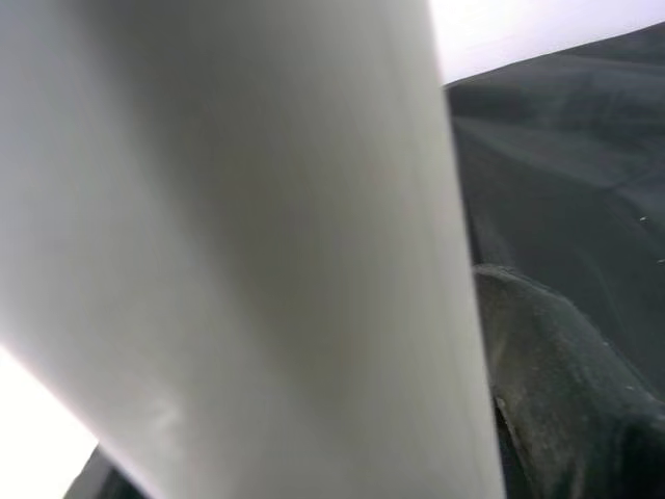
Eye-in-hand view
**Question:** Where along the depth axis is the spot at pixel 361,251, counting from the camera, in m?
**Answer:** Around 0.055 metres.

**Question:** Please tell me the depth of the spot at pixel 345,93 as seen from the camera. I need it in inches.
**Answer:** Around 2.7 inches.

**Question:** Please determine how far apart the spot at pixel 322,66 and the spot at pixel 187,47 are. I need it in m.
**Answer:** Around 0.023 metres.

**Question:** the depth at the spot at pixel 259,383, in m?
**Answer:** Around 0.052 metres.

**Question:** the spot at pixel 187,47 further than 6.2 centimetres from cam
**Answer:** No.

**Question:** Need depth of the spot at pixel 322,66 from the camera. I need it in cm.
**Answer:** Around 6.0 centimetres.

